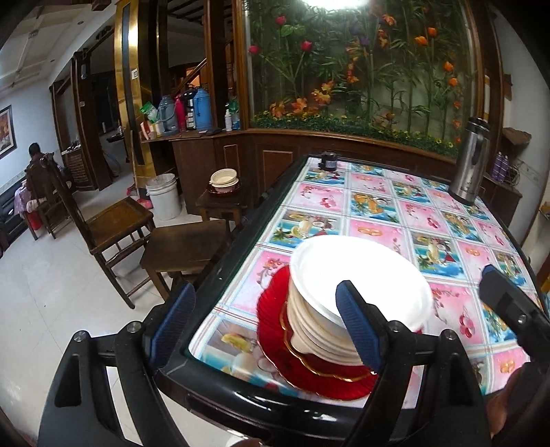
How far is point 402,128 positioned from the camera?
1129 mm

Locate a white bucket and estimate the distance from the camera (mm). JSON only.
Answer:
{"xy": [164, 196], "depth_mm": 1739}

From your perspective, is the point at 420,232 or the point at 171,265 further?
the point at 171,265

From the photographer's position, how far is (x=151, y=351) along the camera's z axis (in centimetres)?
5.9

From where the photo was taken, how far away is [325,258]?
8.41 inches

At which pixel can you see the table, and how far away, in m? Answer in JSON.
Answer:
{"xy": [412, 213], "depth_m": 0.445}

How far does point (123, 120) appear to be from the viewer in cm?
165.6

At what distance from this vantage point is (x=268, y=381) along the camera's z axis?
185 mm

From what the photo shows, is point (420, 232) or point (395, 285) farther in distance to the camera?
point (420, 232)

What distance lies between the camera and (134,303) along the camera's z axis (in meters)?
1.073

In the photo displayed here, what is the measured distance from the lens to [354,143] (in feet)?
4.078

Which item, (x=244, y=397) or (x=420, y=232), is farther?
(x=420, y=232)

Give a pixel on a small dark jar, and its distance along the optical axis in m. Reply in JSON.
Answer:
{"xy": [328, 160], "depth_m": 0.656}

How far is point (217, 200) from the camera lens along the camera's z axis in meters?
1.098

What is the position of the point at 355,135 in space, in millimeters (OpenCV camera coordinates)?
(616, -607, 1250)

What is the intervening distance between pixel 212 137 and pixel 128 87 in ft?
3.902

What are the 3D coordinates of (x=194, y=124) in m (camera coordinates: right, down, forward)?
(-0.603, -0.866, 1.609)

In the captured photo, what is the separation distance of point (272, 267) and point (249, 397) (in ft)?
0.667

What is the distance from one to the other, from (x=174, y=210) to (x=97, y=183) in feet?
7.242

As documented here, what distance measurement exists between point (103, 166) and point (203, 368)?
3833 mm

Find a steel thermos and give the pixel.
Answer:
(471,161)
